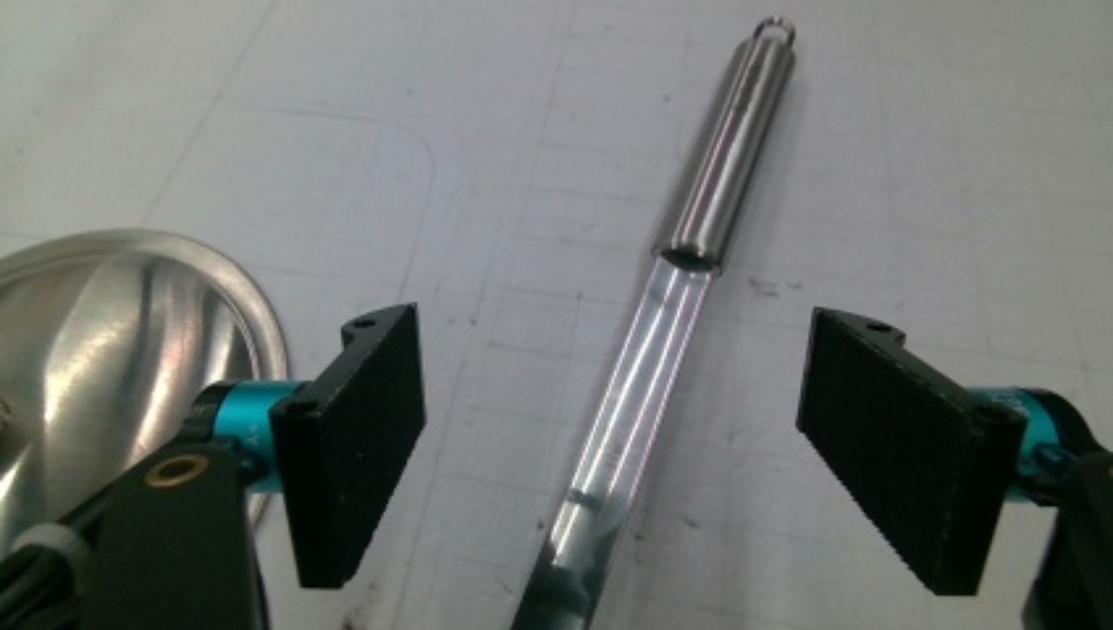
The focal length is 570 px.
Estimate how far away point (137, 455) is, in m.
0.154
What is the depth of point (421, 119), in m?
0.213
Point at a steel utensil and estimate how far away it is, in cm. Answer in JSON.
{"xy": [657, 326], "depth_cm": 17.0}
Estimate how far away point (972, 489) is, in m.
0.066
